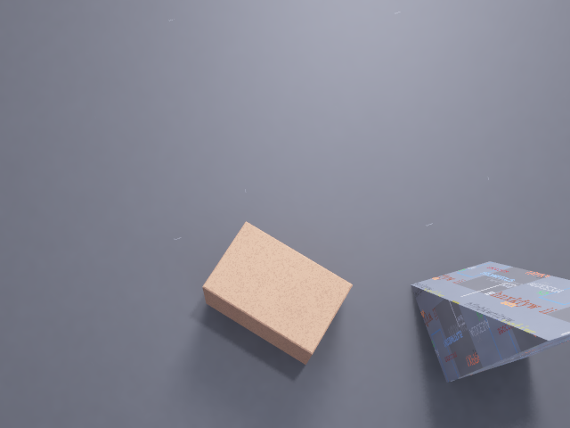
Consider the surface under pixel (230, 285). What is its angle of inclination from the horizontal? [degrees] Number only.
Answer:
0
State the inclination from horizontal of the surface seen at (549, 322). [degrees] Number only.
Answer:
67
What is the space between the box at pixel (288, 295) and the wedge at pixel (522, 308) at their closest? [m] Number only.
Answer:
0.051
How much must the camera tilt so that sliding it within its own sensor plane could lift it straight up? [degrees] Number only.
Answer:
70
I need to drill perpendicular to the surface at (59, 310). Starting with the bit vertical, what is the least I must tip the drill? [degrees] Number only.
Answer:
0
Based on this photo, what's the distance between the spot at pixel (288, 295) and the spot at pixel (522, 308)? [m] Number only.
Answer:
0.144
